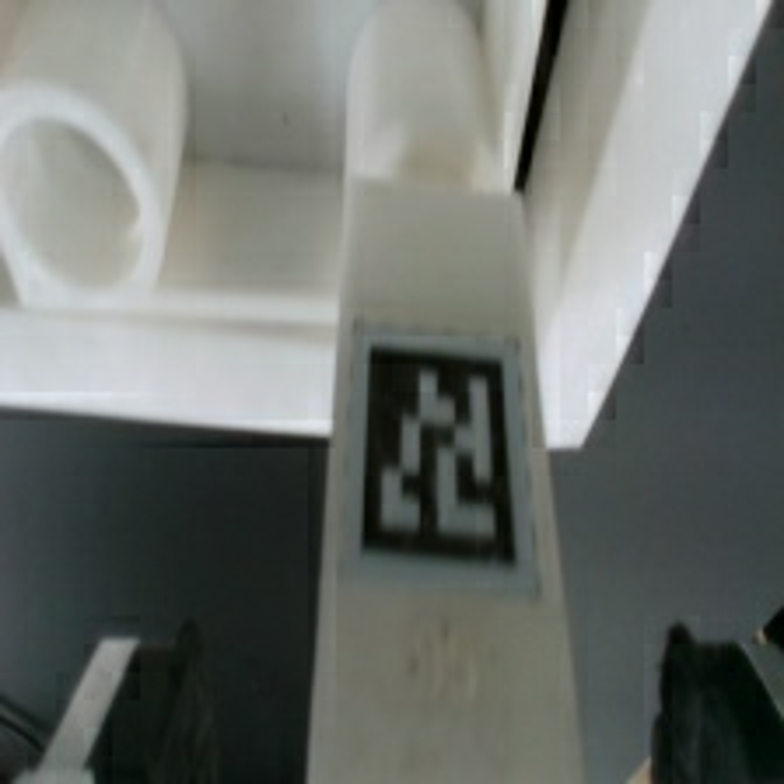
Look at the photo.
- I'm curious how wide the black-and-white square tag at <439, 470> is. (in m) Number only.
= 0.025
